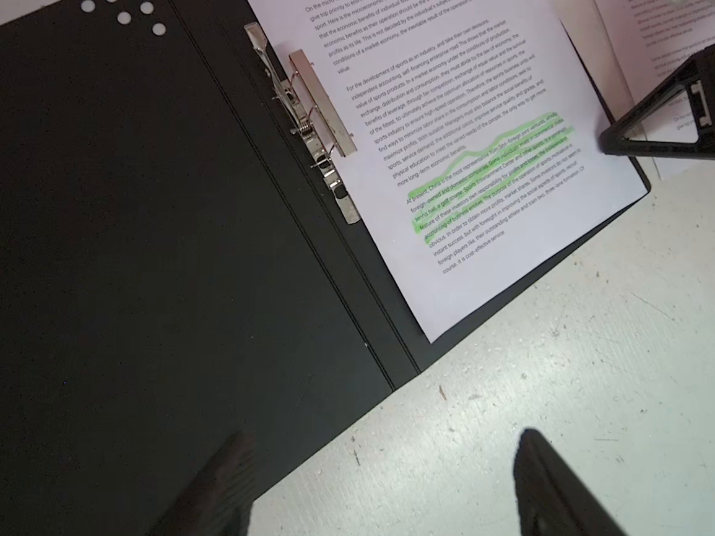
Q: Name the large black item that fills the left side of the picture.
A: An open folder
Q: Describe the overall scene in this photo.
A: An open black folder lies on a scuffed, pale surface, with printed paper on its right side and a few lines marked in green. A metal clip mechanism sits beside the page, and more printed paper is visible at the upper right. Dark gripper fingers show at the bottom edge, and another black object reaches in from the right.
Q: How far is the files at (456,104) from the end of the gripper fingers in millimeters? No need to be exact.
A: 259
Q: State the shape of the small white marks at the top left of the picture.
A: They are round, like small circles.
Q: In the image from the wrist camera, what shift lines the gripper up on the metal spine clip at (304,118) in millimeters? No need to be exact.
A: 47 left / 21 up
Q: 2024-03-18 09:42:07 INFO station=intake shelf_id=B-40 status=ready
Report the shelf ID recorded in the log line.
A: The shelf ID is B-40.
Q: What distance is the metal spine clip at (304,118) from the camera at in millimeters? No need to be exact.
A: 282
